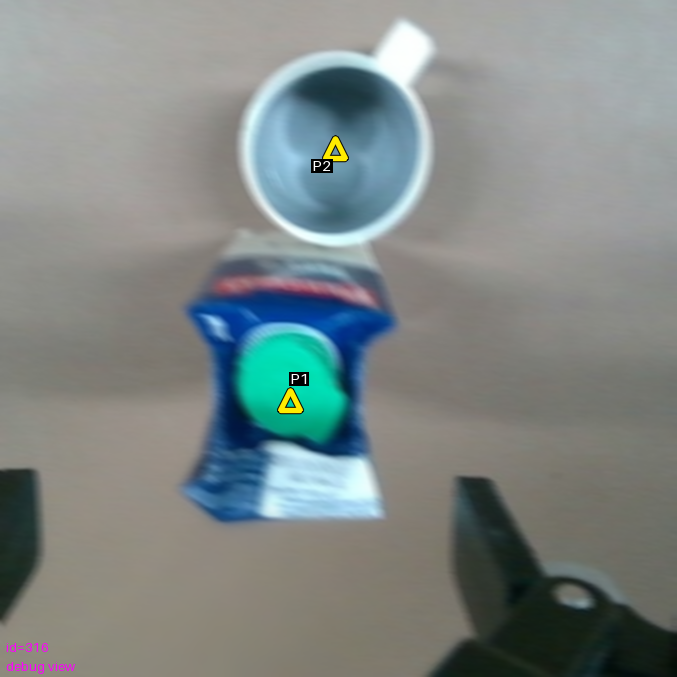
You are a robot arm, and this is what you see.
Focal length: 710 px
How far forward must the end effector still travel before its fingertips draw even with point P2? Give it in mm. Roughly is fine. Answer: approximately 249mm
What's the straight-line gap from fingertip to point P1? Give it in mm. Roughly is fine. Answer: approximately 74mm
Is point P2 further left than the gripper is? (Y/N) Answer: N
